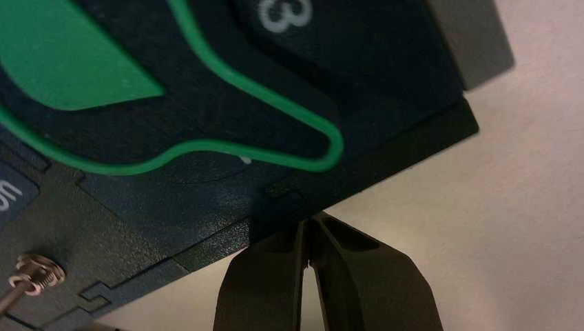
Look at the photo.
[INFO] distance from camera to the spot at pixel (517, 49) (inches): 5.3
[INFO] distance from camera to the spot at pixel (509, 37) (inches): 5.2
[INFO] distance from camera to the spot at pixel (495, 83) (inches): 5.6
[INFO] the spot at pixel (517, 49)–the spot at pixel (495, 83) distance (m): 0.016
